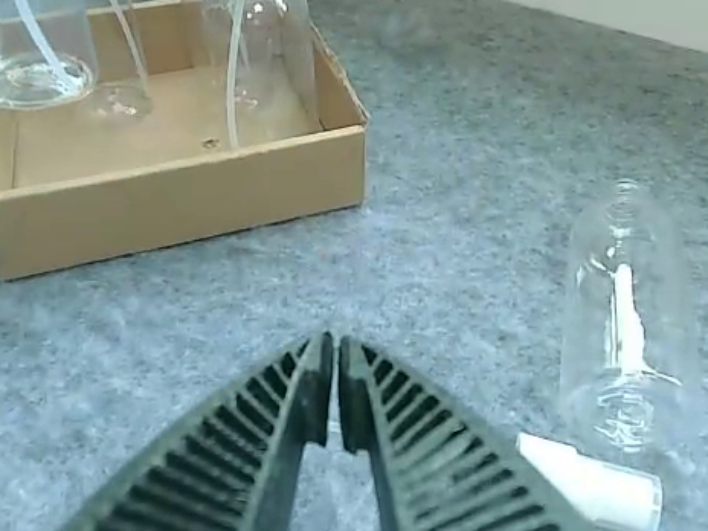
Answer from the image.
Prompt: If the white rounded cap at (620, 498) is the target, which direction of camera turn would correct the aim, right or left?
Options: right | left
Response: right

Prompt: The cardboard box at (51, 200) would end up on which side, right or left, if the picture were turned through 360°?
Options: right | left
Response: left

Prompt: Could the gripper sweep through the whole left half of the photo and hit the white rounded cap at (620, 498)?
Options: yes | no
Response: no

